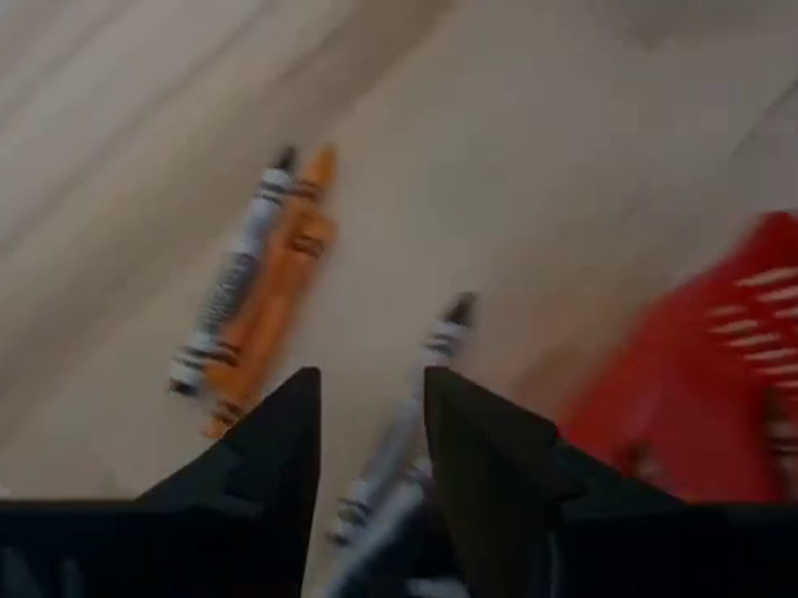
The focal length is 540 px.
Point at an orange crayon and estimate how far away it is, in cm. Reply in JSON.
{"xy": [305, 246], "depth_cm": 18.1}
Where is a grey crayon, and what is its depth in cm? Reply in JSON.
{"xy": [231, 289], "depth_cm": 17.8}
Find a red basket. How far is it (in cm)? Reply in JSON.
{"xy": [748, 338], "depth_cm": 17.0}
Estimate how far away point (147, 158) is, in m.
0.191
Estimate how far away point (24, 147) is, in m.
0.190
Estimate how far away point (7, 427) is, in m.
0.175
